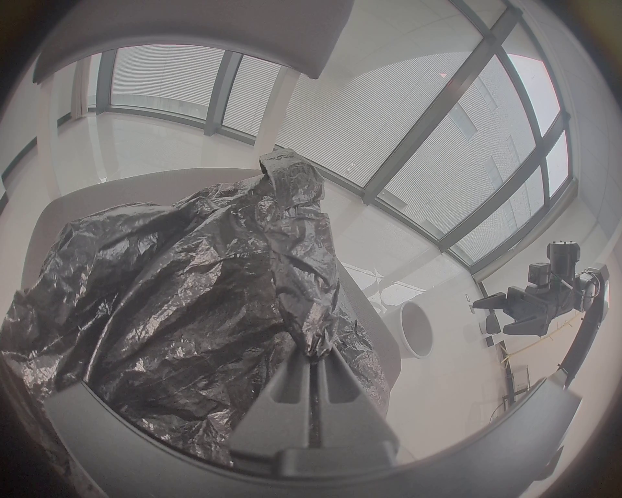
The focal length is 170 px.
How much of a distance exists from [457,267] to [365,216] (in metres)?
1.868

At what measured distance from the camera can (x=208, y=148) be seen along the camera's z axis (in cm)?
90.3

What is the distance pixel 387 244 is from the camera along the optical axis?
48.04 inches

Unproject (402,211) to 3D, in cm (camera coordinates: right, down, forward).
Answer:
(96.4, -41.7, 161.0)

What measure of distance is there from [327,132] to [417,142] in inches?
27.80

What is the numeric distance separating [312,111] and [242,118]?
0.548 metres

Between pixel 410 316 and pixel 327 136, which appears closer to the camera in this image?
pixel 410 316

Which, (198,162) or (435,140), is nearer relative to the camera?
(198,162)

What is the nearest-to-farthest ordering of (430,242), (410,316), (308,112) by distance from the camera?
(410,316) → (308,112) → (430,242)

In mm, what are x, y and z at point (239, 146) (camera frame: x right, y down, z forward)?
(-546, -797, 1083)

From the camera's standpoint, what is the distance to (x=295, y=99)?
942 millimetres

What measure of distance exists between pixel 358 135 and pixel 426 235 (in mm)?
1406

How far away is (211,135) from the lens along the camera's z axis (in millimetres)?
1002

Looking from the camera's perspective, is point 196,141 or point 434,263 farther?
point 434,263

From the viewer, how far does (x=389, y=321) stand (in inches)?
20.97

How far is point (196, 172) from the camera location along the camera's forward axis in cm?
18.4

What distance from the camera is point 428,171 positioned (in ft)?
4.072

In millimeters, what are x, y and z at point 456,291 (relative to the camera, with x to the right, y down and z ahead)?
(1665, 466, 1504)

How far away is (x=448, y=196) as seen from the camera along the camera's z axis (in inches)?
55.55

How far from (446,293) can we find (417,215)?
0.876 m

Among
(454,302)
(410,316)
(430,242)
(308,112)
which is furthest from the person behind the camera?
(430,242)

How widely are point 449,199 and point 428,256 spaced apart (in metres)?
0.673

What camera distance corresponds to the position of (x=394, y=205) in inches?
61.60
